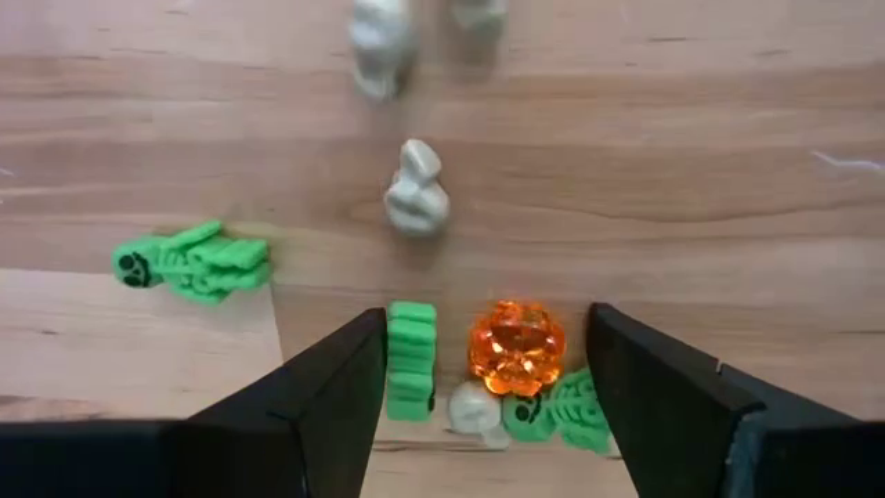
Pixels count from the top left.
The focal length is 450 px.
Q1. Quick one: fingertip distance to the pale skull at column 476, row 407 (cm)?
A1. 2.3

